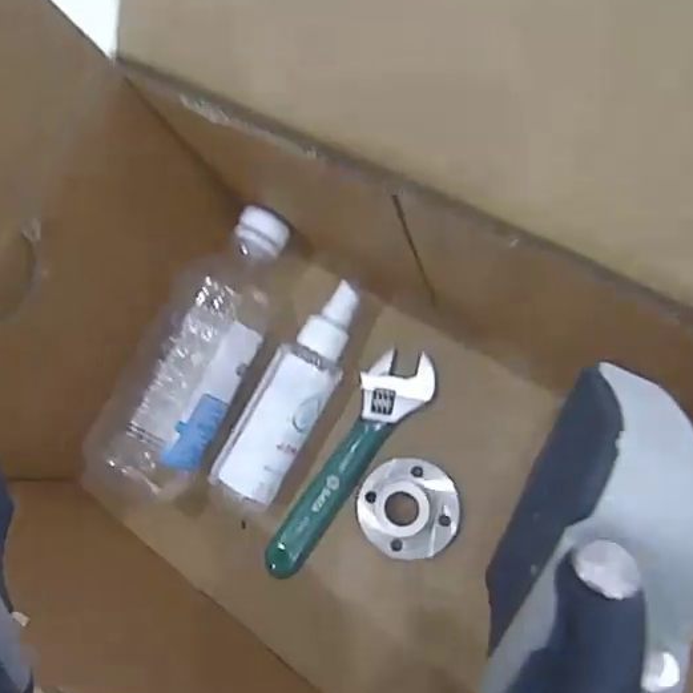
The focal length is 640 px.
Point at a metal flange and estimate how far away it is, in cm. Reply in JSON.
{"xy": [409, 503], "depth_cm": 35.2}
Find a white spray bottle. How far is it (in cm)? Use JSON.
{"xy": [287, 405], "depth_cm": 35.2}
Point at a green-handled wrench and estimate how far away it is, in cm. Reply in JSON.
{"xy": [347, 459], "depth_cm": 36.2}
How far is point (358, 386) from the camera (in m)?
0.37
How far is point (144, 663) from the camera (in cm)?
29.7
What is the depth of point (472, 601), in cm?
33.4
